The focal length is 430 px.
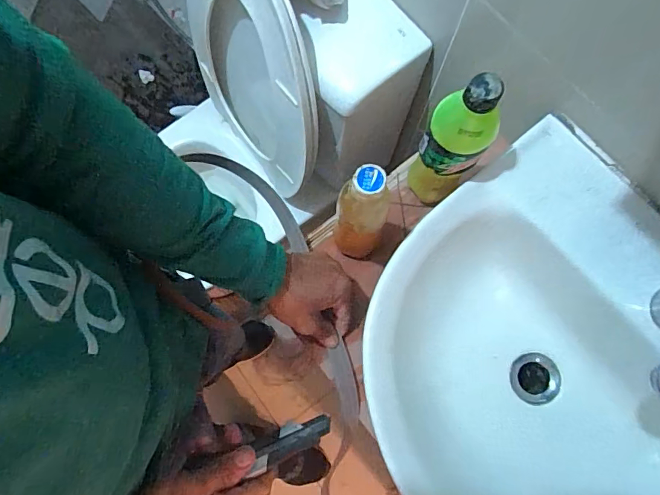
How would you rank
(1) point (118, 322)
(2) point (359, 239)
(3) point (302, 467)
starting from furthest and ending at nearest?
(3) point (302, 467), (2) point (359, 239), (1) point (118, 322)

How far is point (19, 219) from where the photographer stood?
236 mm

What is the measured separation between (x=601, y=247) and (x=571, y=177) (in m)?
0.08

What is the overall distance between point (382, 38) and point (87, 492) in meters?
0.60

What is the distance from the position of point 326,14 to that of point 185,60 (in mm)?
731

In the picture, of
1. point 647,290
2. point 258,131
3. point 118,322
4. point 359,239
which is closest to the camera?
point 118,322

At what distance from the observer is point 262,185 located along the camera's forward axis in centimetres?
53.2

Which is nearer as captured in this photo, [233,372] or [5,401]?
[5,401]

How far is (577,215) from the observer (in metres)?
0.48

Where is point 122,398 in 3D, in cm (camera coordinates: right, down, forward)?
(-15.3, 11.1, 31.2)

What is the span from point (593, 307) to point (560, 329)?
0.05 meters

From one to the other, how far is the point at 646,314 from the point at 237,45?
0.77 meters

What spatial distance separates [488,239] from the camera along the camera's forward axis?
1.841 ft

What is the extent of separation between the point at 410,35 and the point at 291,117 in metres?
0.37

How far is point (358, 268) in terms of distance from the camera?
22.26 inches

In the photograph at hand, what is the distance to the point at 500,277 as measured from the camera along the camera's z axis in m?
0.57

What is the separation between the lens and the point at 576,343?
565 mm

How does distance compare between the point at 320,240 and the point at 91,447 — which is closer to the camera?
the point at 91,447

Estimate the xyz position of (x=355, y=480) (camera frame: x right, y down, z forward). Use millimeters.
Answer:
(66, 623, 1169)

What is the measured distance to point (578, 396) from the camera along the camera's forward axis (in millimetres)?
551

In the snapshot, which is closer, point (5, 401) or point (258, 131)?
point (5, 401)

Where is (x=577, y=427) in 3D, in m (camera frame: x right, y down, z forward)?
(0.296, 0.215, 0.537)

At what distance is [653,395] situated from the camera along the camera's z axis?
0.52 meters
